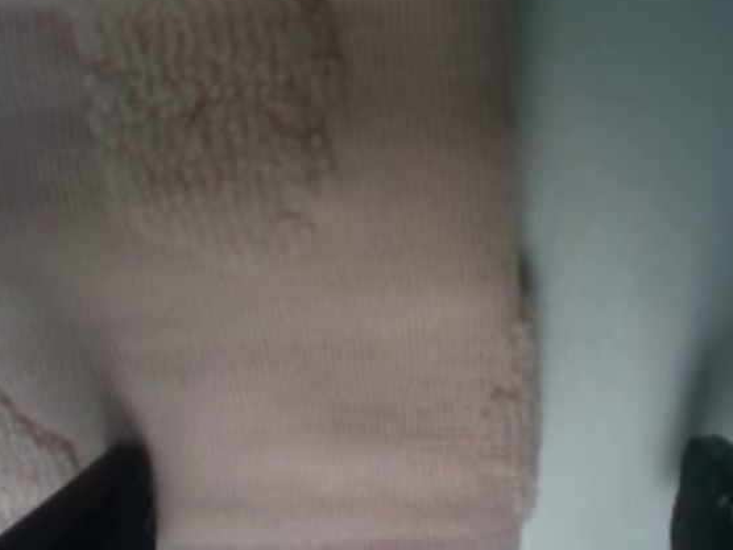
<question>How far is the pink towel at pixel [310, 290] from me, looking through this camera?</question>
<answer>Roughly 104 millimetres</answer>
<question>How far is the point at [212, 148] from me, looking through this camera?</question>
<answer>Roughly 94 millimetres</answer>
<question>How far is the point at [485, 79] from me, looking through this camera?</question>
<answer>Roughly 91 millimetres</answer>
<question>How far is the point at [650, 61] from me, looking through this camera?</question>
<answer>Roughly 90 millimetres</answer>
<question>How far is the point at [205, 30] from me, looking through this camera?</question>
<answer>Roughly 88 millimetres</answer>
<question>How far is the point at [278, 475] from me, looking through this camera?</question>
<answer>Roughly 119 millimetres</answer>
